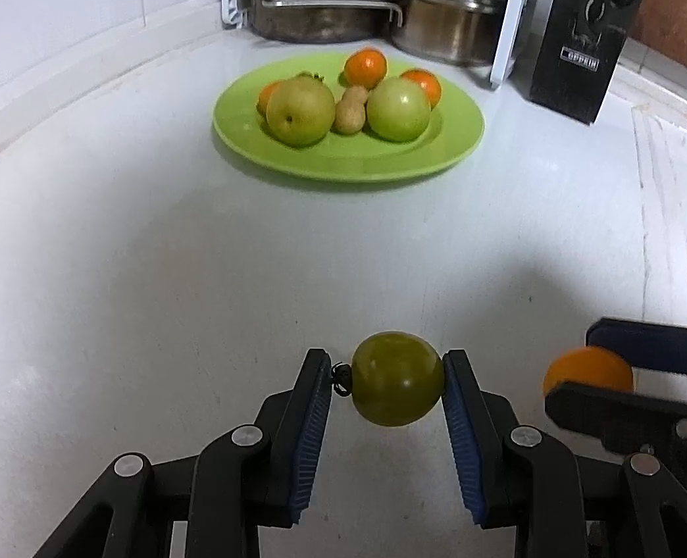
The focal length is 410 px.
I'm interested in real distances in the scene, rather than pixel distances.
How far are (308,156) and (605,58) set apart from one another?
12.67 inches

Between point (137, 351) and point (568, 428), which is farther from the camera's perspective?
point (137, 351)

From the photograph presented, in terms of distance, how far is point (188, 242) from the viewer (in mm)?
226

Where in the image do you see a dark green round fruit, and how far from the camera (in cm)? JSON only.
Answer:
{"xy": [396, 379], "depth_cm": 10.5}

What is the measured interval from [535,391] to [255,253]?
16.3 centimetres

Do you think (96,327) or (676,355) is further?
(96,327)

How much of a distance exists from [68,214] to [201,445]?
197mm

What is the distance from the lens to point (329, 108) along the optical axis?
26.5 centimetres

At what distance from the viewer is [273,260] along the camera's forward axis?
0.721 feet

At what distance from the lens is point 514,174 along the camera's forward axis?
0.933 ft

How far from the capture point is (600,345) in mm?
130

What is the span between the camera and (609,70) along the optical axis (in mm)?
308

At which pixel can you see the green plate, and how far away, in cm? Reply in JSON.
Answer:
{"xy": [457, 141], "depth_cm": 28.0}

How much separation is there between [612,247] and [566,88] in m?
0.21

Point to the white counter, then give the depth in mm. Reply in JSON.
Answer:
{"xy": [126, 272], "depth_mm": 210}

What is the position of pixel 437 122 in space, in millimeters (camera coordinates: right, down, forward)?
(76, -129, 309)

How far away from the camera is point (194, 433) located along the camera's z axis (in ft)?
0.51

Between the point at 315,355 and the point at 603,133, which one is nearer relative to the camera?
the point at 315,355

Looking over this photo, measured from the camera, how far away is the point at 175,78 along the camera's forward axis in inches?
15.08

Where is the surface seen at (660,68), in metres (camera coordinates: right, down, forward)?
(0.443, -0.298, 0.384)
